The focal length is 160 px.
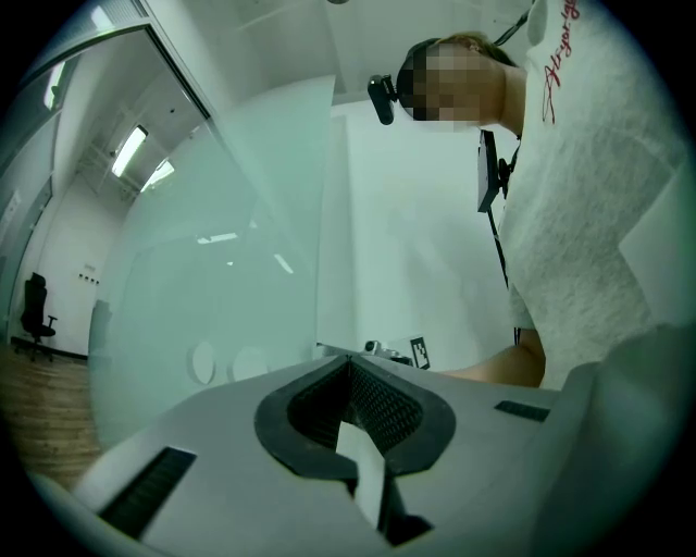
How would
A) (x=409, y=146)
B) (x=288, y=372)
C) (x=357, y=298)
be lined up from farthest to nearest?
(x=409, y=146), (x=357, y=298), (x=288, y=372)

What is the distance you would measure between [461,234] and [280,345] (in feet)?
1.798

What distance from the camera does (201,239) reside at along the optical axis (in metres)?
0.540

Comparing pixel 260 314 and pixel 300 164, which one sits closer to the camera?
pixel 260 314

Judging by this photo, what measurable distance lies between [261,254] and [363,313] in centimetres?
35.9

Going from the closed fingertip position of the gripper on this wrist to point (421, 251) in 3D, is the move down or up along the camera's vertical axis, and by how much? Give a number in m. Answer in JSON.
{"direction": "up", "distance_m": 0.118}

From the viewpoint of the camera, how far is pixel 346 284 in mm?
409

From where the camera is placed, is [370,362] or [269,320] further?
[269,320]

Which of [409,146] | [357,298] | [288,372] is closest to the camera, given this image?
[288,372]

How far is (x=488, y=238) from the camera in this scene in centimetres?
34.2

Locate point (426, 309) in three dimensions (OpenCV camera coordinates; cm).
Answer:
(17.6, 7.2, 34.7)

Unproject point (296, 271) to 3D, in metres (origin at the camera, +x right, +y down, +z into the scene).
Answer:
(-0.144, -0.018, 0.438)

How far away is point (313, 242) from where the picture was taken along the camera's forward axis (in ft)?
1.495

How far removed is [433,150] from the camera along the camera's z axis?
1.511 feet

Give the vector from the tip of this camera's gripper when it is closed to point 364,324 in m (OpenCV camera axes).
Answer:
(0.029, 0.056, 0.262)

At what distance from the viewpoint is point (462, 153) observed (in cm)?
42.3

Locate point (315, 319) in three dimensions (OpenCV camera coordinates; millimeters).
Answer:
(-82, 103, 396)

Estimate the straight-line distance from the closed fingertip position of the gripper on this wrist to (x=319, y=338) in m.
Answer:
0.298

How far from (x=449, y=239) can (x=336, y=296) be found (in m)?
0.321

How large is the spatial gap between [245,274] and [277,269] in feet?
0.388

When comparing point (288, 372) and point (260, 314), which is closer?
point (288, 372)

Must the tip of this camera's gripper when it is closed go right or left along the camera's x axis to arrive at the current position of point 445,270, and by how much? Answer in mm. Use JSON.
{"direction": "right", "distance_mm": 222}

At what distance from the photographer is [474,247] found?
349 mm

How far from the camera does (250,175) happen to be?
0.631m

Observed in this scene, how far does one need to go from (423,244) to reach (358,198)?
243 mm

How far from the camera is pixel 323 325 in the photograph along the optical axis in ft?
1.279

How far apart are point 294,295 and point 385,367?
1.213 feet
